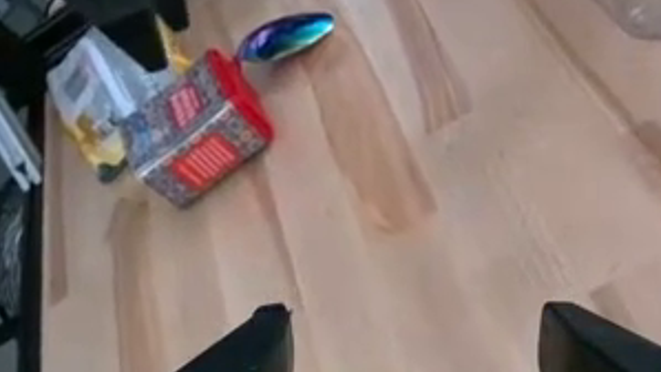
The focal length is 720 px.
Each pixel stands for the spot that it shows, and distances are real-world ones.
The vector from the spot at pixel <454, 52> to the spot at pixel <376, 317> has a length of 6.6 inches.
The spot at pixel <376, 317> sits 14.0 inches from the camera.
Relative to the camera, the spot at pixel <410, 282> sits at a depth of 14.0 inches.
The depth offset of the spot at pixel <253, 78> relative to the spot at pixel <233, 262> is 3.3 inches.
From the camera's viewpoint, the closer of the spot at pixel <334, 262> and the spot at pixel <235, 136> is the spot at pixel <334, 262>.
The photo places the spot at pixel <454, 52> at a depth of 16.7 inches.
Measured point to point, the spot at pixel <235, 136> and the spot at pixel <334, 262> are 4.3 inches apart.
